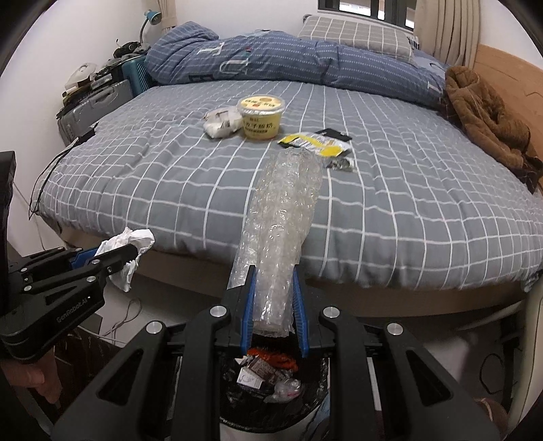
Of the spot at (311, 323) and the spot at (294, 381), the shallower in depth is the spot at (311, 323).
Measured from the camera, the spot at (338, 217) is 9.4 inches away.
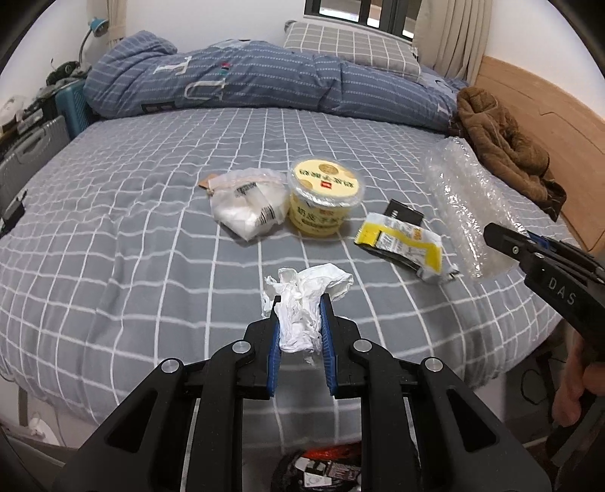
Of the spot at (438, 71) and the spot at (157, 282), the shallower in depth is the spot at (157, 282).
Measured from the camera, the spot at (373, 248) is 10.2 inches away.
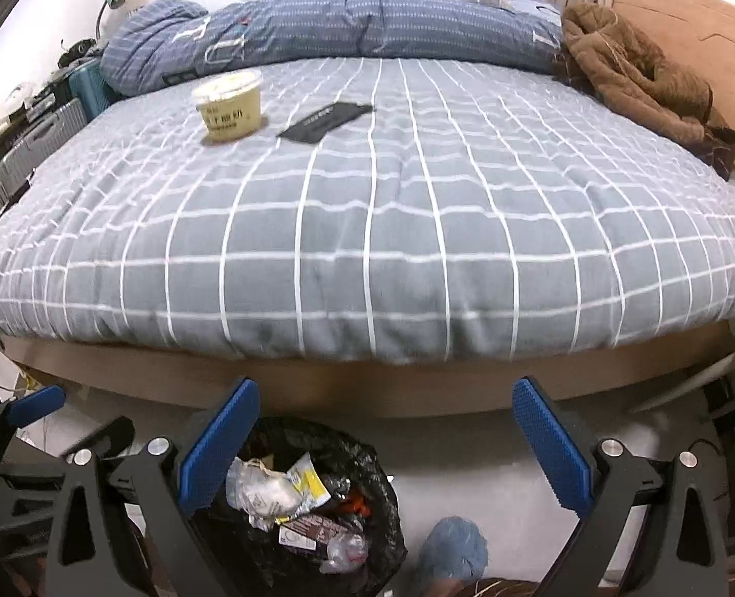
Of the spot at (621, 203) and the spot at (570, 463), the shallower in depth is the spot at (570, 463).
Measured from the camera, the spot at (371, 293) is 7.4 inches away.
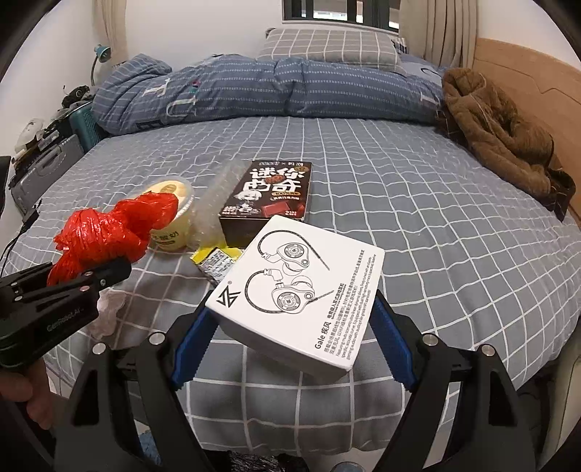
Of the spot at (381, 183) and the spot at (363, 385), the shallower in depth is the spot at (363, 385).
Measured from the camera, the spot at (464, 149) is 22.6 inches away.
